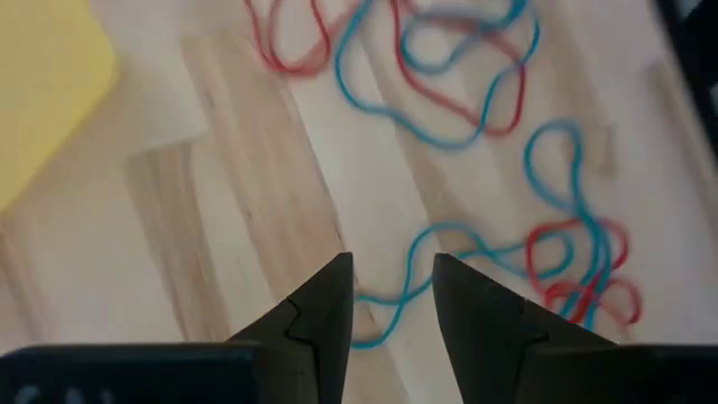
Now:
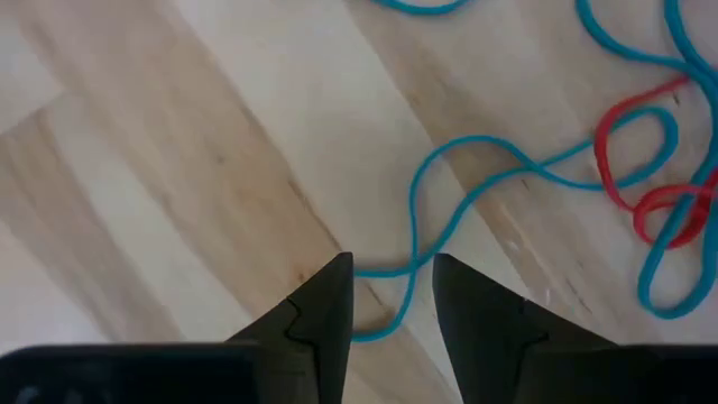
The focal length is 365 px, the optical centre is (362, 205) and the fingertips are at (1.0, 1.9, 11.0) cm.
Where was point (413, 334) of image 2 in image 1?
[391, 355]
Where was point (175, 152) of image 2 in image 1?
[267, 188]
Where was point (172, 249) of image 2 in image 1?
[243, 252]
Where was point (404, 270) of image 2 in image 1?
[395, 302]
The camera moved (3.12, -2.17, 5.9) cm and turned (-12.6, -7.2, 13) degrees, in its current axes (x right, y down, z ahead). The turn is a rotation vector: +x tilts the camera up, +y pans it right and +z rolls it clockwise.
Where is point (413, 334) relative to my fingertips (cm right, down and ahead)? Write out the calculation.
Same point in image 1: (391, 355)
Lens distortion: small
With the camera's turn undone = (391, 355) rotated by (12.6, 7.2, -13) degrees = (458, 256)
Parallax in y = 256 - 334 = -78 px
Pixels from centre = 256 - 205 = 51 px
Depth = (focal length * move down - pixels from centre * move ahead) / parallax = (365 * (-2.17) - 51 * 5.9) / (-78) = (-792.05 - 300.9) / (-78) = -1092.95 / (-78) = 14.0 cm
Right of the camera = (x - centre x) * depth / focal length = (413 - 362) * 14.0 / 365 = 2.0 cm
Down from the camera = (y - centre y) * depth / focal length = (334 - 205) * 14.0 / 365 = 4.9 cm
Offset = (right, down, depth) - fingertips = (2.0, 4.9, 14.0) - (1.0, 1.9, 11.0) = (1.0, 3.0, 3.0) cm
Between the fingers? no
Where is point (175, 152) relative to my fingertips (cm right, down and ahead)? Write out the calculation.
Same point in image 1: (267, 188)
Lens distortion: small
With the camera's turn undone = (267, 188) rotated by (12.6, 7.2, -13) degrees = (302, 125)
Parallax in x = 302 - 175 = 127 px
Pixels from centre = 302 - 362 = -60 px
Depth = (focal length * move right - pixels from centre * move ahead) / parallax = (365 * 3.12 - (-60) * 5.9) / 127 = (1138.8 - (-354)) / 127 = 1492.8 / 127 = 11.8 cm
Right of the camera = (x - centre x) * depth / focal length = (175 - 362) * 11.8 / 365 = -6.0 cm
Down from the camera = (y - centre y) * depth / focal length = (152 - 205) * 11.8 / 365 = -1.7 cm
Offset = (right, down, depth) - fingertips = (-6.0, -1.7, 11.8) - (1.0, 1.9, 11.0) = (-7.0, -3.6, 0.8) cm
Between the fingers? no
